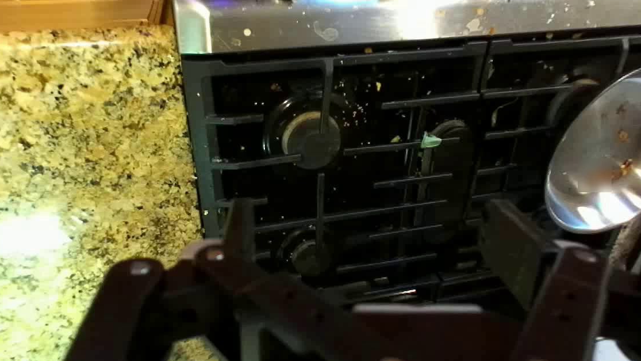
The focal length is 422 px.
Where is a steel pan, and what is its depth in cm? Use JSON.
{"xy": [603, 162], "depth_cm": 65.8}
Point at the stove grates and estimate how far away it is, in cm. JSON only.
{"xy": [328, 220], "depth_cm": 62.7}
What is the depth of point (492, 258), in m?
0.153
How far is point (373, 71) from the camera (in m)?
0.547
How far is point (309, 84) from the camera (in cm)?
53.2
